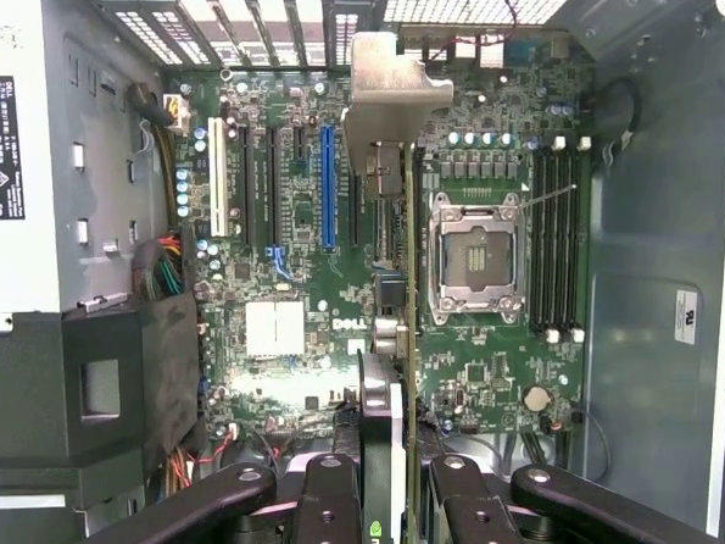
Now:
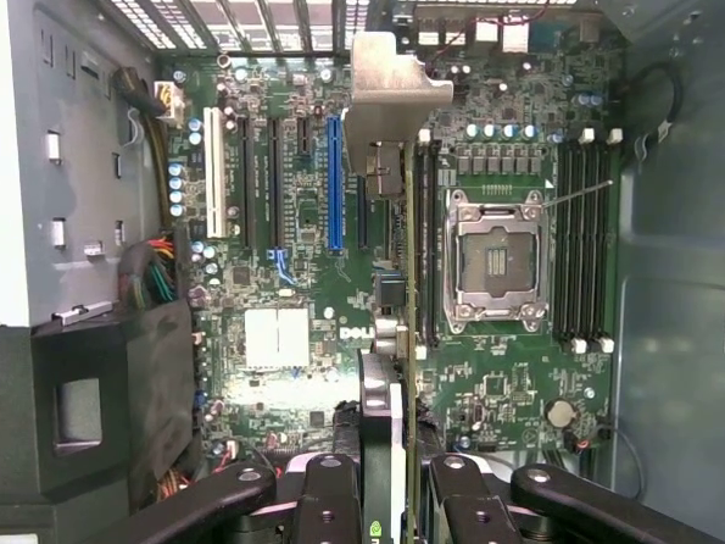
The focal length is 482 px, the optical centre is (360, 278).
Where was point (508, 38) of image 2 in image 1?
[485, 55]
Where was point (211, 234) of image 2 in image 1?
[215, 233]
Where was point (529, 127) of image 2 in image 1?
[506, 135]
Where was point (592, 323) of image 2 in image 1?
[565, 315]
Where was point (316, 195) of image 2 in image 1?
[310, 198]
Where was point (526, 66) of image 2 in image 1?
[503, 79]
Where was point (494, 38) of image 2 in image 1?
[472, 55]
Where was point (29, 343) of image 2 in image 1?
[60, 326]
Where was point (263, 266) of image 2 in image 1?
[262, 262]
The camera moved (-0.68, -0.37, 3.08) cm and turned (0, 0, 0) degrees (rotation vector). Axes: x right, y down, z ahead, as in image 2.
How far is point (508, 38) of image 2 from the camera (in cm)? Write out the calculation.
In image 1: (485, 55)
Lens distortion: small
Corrected for the turn = (485, 55) rotated by (0, 0, 0) degrees = (485, 55)
Shift in x = 485 − 508 = -23 px
Pixels from centre = 485 − 360 = 125 px
Depth = (focal length × move right − pixels from centre × move ahead) / shift = (482 × (-0.68) − 125 × 3.08) / (-23) = (-327.76 − 385) / (-23) = -712.76 / (-23) = 31.0 cm
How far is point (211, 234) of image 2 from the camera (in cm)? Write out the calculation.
In image 1: (215, 233)
Lens distortion: small
Corrected for the turn = (215, 233) rotated by (0, 0, 0) degrees = (215, 233)
Shift in x = 215 − 211 = 4 px, too small to triangulate
Estimated depth ≈ 32.4 cm
